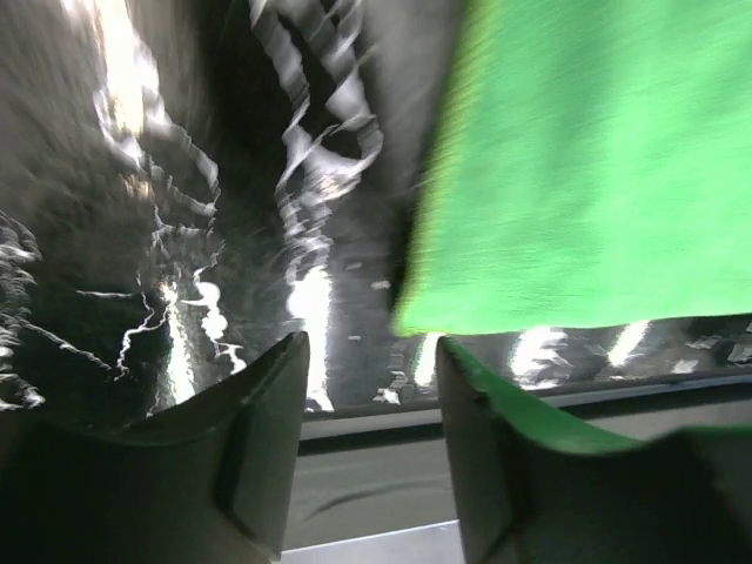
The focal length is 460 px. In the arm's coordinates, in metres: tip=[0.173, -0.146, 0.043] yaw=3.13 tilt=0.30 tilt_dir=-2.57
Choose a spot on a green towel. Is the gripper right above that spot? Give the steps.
Green towel: at (589, 194)
Where the gripper would land: (352, 286)
Offset right in the image ≈ 0.089 m
Offset up in the image ≈ 0.029 m
Image right, in the arm's axes = (cos(yaw), sin(yaw)) = (cos(3.13), sin(3.13)) = (-1.000, 0.012)
Image up, in the arm's axes = (-sin(yaw), cos(yaw)) = (-0.012, -1.000)
Move = offset right * image right + offset up * image up = 0.089 * (-1.000, 0.012) + 0.029 * (-0.012, -1.000) = (-0.089, -0.028) m
New position = tip + move = (0.173, -0.146) + (-0.089, -0.028) = (0.084, -0.174) m
Length of the move = sqrt((-0.089)^2 + (-0.028)^2) = 0.093 m
Lined up (within 0.02 m)? 0.093 >= 0.02, so no
